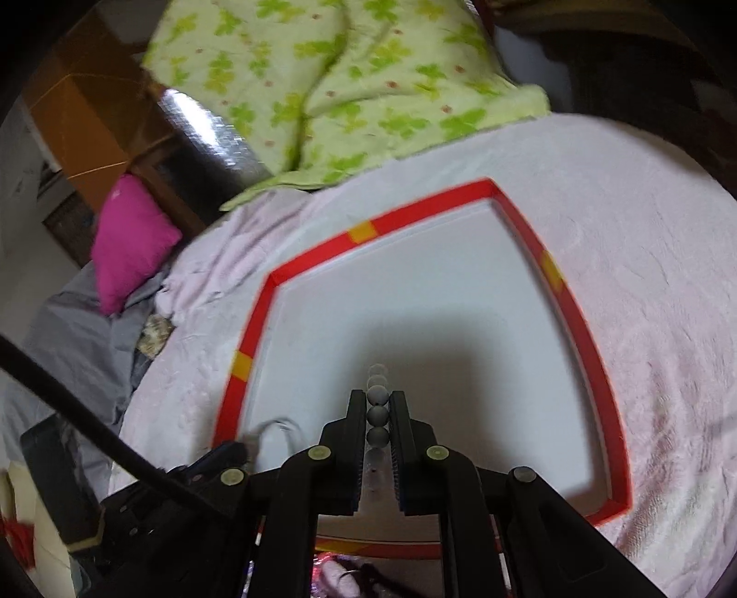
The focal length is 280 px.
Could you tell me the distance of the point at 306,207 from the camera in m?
0.499

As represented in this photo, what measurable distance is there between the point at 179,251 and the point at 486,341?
85.6 cm

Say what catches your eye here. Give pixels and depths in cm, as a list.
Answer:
- red tray (429, 207): 25.1 cm

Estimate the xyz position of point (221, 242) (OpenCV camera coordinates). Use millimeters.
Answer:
(-299, -162, 484)

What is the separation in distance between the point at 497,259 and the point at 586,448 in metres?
0.147

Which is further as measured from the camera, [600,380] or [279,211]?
[279,211]

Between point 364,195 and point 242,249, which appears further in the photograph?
point 242,249

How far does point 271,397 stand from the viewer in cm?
23.0

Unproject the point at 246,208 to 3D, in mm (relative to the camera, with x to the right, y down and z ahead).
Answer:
(-247, -225, 478)

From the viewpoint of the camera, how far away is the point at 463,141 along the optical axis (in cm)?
38.8

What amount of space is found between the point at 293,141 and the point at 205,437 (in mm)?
748

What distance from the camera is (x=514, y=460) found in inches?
4.70

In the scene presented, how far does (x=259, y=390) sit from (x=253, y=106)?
79.8 cm

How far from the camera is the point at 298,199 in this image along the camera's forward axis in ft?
1.753

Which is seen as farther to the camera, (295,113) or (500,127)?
(295,113)

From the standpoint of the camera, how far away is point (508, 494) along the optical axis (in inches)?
2.45

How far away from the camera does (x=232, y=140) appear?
71.4 cm

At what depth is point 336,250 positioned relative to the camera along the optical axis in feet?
0.962
